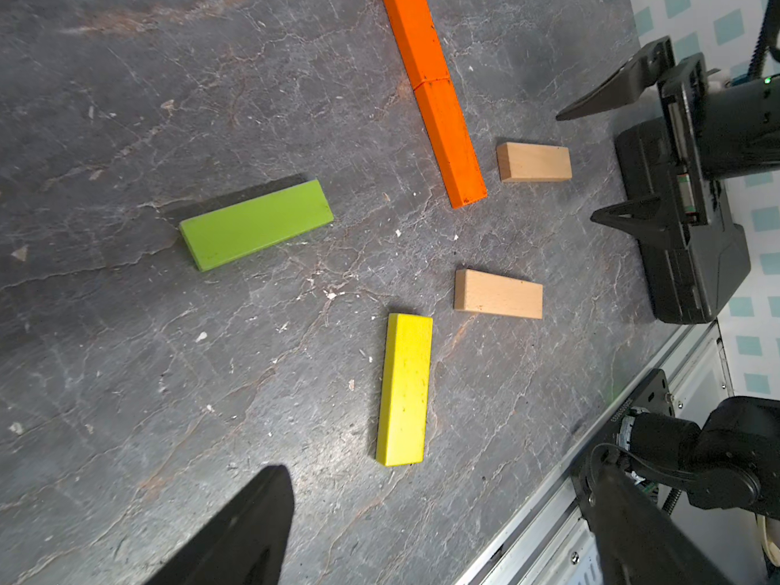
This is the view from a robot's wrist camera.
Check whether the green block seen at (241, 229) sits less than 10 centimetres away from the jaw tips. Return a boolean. false
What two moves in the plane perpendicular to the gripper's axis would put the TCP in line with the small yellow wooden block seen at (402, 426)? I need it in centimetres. left: 2.3 centimetres, down: 10.7 centimetres
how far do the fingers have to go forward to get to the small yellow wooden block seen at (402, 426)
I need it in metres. ~0.116 metres
